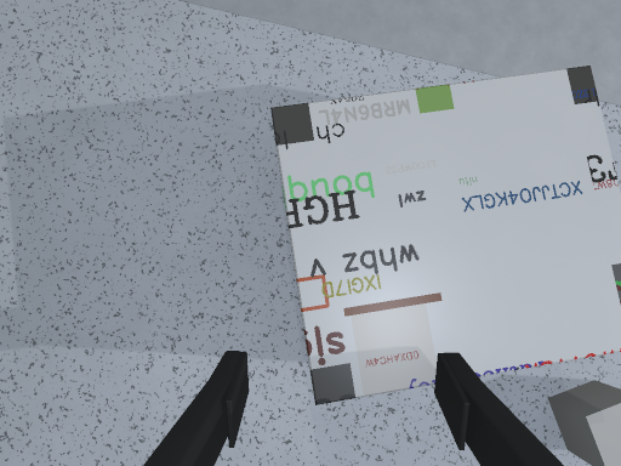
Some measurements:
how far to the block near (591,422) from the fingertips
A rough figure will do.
6 inches

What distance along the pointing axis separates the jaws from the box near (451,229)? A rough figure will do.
1 inch

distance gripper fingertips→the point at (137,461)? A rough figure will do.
6 inches

